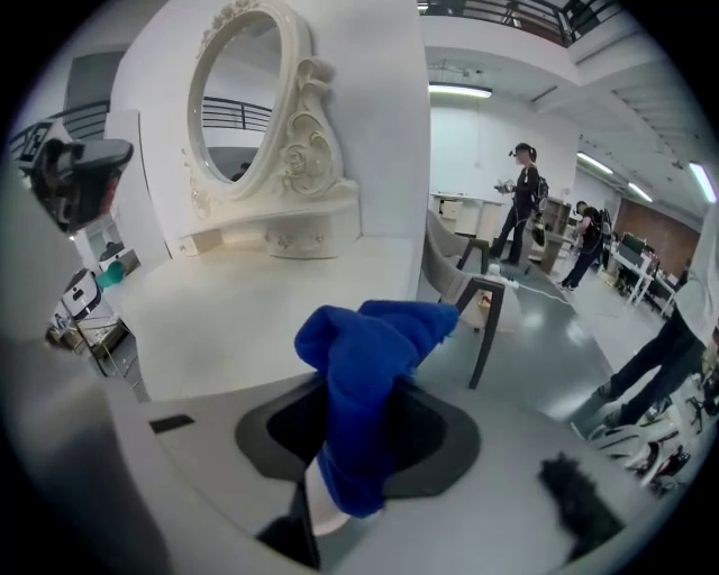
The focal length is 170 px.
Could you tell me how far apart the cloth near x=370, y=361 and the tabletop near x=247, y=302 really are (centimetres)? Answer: ~21.0 cm
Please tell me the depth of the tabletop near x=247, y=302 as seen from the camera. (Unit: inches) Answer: ~8.3 in
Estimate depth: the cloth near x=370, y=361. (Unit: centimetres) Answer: ~7.9 cm
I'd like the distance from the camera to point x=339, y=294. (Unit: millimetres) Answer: ~213 mm
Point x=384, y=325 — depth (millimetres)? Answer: ~91 mm
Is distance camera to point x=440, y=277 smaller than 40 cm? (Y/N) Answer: N
